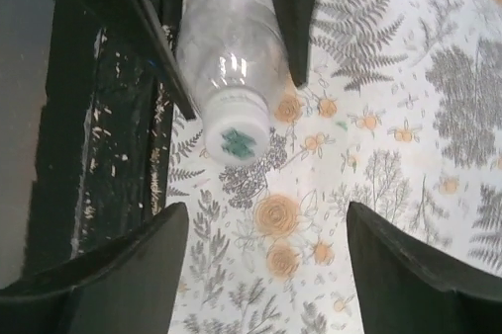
Operator: Turn the image a quarter turn anticlockwise: which of the white cap @ x=236, y=120 or the bottle @ x=232, y=52 is then nearer the left-hand edge?
Robot: the bottle
Operator: Picture a shutter sliding up over the image from the bottom. Which gets covered first: the white cap @ x=236, y=120 or the bottle @ x=232, y=52?
Robot: the white cap
